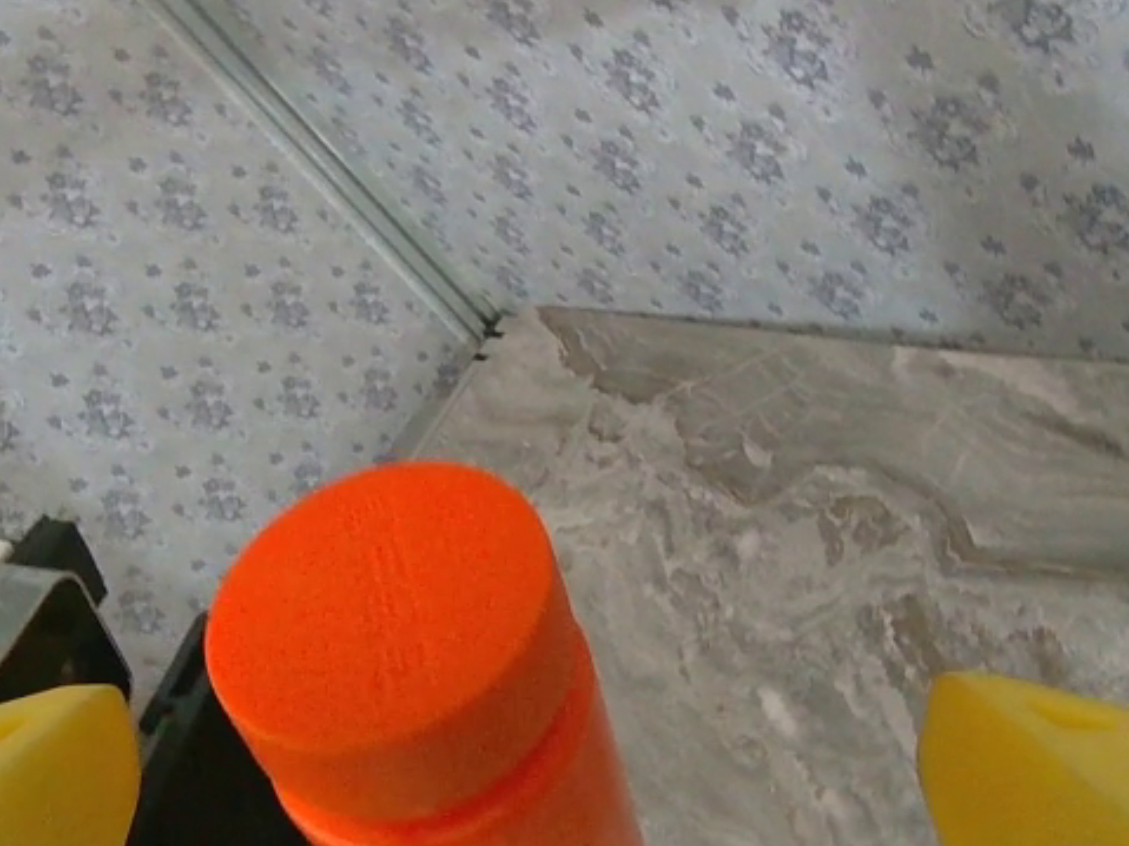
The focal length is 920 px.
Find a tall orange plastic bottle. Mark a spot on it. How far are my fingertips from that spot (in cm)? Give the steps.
Where the fingertips would meet: pixel (527, 726), depth ≈ 9.3 cm
Tall orange plastic bottle: pixel (401, 661), depth ≈ 8.4 cm
Ahead = object depth - fingertip depth = 8.4 - 9.3 = -0.9 cm
Right of the fingertips ≈ -1.2 cm
Down from the fingertips ≈ -1.0 cm
Total distance = √(ahead² + right² + down²) = √((-0.9)² + (-1.2)² + (-1.0)²) = 1.8 cm
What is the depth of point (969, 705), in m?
0.08
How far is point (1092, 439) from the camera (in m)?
0.49
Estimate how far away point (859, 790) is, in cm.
45.1
